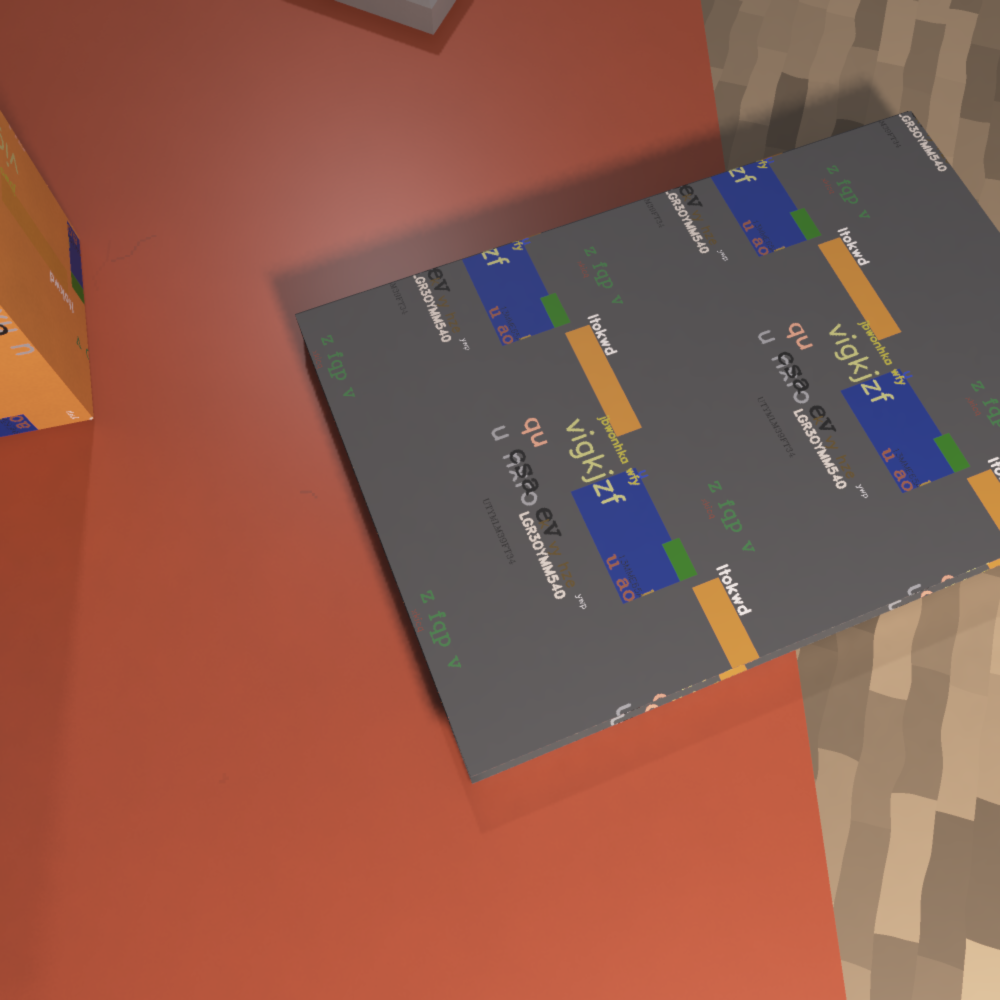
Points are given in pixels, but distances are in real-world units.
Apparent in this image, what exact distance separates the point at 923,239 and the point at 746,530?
10.5 centimetres

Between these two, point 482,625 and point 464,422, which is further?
point 464,422

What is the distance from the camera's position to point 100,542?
0.842 ft

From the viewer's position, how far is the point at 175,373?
0.276 meters

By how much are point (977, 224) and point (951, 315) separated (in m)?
0.033

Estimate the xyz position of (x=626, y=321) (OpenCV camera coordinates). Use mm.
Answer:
(34, -48, 267)

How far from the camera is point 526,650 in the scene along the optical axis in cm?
23.2

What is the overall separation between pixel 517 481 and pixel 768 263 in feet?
0.316

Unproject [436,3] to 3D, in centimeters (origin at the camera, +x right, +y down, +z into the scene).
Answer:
(-2.0, -15.8, 31.5)

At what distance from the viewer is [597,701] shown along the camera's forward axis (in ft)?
0.746

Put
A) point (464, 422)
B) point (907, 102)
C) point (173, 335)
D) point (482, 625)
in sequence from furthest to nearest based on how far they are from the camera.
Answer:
point (907, 102) → point (173, 335) → point (464, 422) → point (482, 625)

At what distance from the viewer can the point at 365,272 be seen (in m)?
0.289

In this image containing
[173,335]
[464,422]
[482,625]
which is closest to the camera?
[482,625]

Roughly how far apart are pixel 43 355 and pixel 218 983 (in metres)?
0.151

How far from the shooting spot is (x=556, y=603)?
23.6cm

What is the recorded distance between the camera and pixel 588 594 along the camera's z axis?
23.7 centimetres

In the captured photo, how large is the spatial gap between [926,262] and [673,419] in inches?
3.48

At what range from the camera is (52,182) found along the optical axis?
0.989ft

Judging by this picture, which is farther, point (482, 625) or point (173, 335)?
point (173, 335)

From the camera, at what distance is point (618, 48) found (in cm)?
32.3

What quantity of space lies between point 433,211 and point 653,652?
0.492 ft

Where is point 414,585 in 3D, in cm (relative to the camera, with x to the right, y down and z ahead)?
(-2.1, 2.1, 23.8)

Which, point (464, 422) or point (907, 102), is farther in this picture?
point (907, 102)
